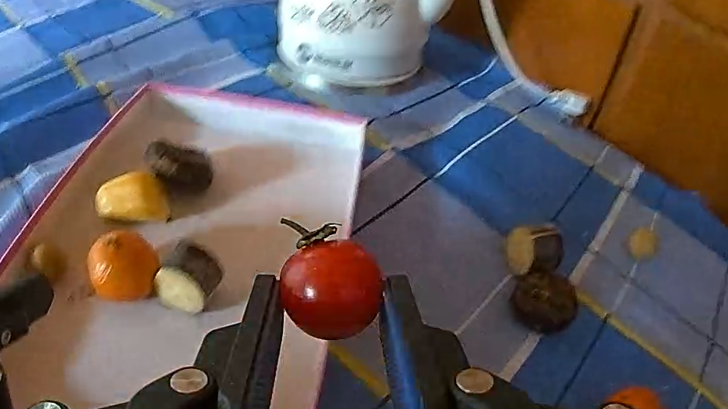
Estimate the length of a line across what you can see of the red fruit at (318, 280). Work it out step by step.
Physical size: about 2.5 cm
Edges: (279, 277), (383, 286)
Apparent size = sqrt((383 - 279)^2 + (286 - 277)^2) = 104 px
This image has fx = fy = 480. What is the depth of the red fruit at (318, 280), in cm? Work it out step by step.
Depth = focal length * physical size / apparent size = 480 * 2.5 / 104 = 11.5 cm
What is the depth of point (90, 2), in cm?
59.5
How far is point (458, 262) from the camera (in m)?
0.311
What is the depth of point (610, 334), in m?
0.275
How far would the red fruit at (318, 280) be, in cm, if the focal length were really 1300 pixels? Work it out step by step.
Depth = focal length * physical size / apparent size = 1300 * 2.5 / 104 = 31.2 cm
